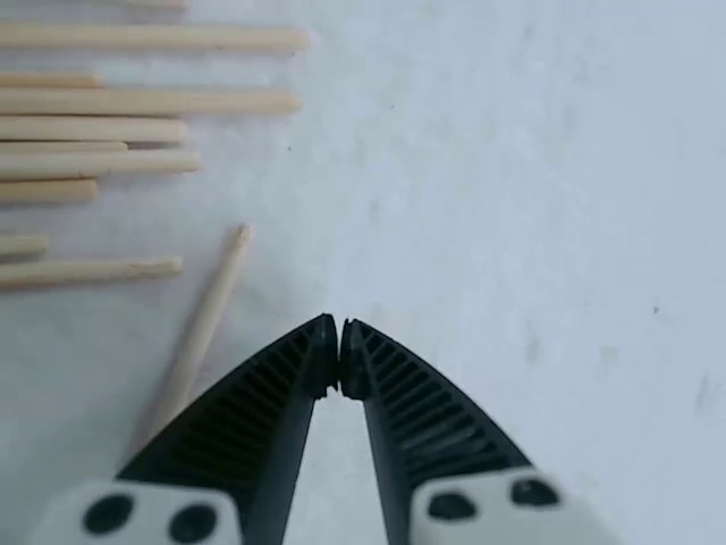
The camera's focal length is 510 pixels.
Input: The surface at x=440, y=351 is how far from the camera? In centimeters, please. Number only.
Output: 17.9
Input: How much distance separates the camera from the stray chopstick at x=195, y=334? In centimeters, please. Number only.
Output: 14.8
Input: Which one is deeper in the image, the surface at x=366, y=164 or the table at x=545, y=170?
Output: table at x=545, y=170
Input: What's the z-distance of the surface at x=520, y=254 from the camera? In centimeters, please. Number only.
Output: 19.3
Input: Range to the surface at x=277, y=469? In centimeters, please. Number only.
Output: 9.2
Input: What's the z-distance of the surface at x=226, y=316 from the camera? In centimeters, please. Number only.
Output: 15.2
